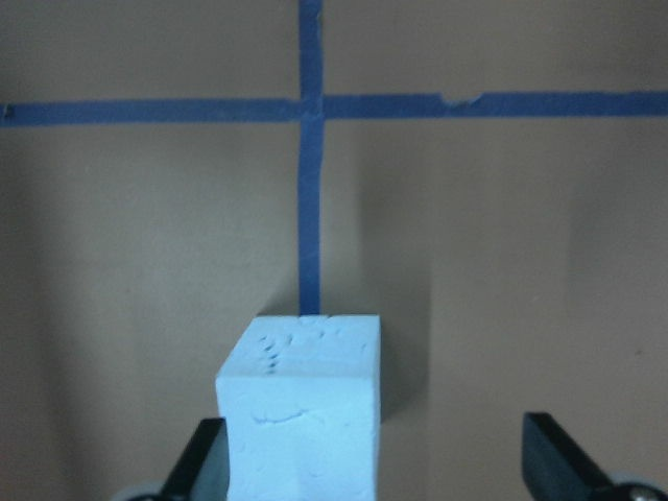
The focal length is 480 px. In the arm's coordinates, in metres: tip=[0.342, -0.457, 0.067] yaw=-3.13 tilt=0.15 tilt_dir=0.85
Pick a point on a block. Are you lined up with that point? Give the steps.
Block: at (297, 388)
Where the gripper would land: (373, 412)
Gap right in the picture ≈ -0.027 m
Gap up in the picture ≈ 0.008 m
Picture right, in the arm's axes = (cos(yaw), sin(yaw)) = (cos(-3.13), sin(-3.13)) = (-1.000, -0.012)
Picture up, in the arm's axes = (-sin(yaw), cos(yaw)) = (0.012, -1.000)
Move = gap right · picture right + gap up · picture up = -0.027 · (-1.000, -0.012) + 0.008 · (0.012, -1.000) = (0.027, -0.008) m
New position = tip + move = (0.342, -0.457) + (0.027, -0.008) = (0.369, -0.465) m
Distance to move = √(0.027² + (-0.008)²) = 0.028 m
Lined up (within 0.02 m)? 0.028 ≥ 0.02, so no
